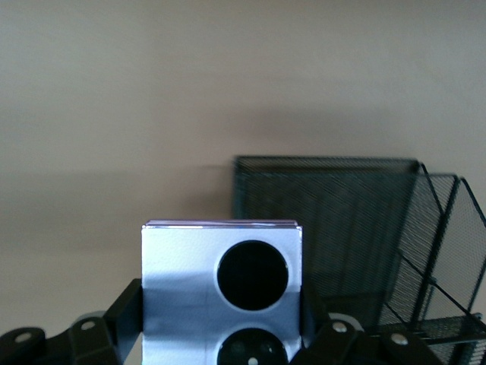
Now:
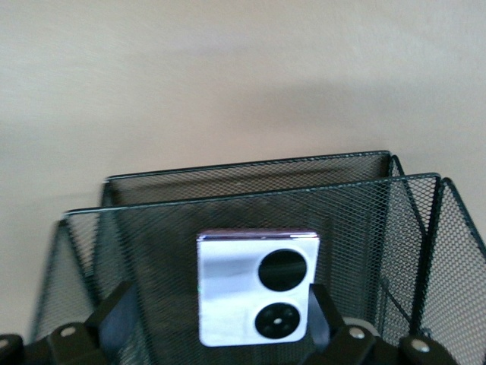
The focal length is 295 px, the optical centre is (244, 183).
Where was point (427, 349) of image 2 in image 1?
on the gripper
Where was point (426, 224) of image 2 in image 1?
[444, 207]
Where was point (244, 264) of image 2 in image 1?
moved
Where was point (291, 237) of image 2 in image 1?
moved
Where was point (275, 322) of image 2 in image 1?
moved
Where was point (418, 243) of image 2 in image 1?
[436, 220]
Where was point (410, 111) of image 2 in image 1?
[434, 136]
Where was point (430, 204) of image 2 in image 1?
[448, 194]
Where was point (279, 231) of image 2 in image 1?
moved
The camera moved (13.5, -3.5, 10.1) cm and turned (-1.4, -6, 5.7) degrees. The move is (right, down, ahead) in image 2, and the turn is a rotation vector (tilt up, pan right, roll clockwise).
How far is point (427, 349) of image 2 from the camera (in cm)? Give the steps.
Same point in image 1: it moves with the camera, so can't triangulate
Estimated depth ≈ 9.4 cm
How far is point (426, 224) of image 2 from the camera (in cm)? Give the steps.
Same point in image 1: (444, 207)
Lens distortion: small
With the camera's turn undone = (444, 207) rotated by (1.4, 6, -5.7) degrees = (494, 178)
Disparity in x = 494 − 426 = 68 px
Pixels from centre = 494 − 244 = 250 px
Depth = (focal length × move right − pixels from centre × move ahead) ÷ disparity = (295 × 13.5 − 250 × 10.1) ÷ 68 = (3982.5 − 2525) ÷ 68 = 1457.5 ÷ 68 = 21.4 cm
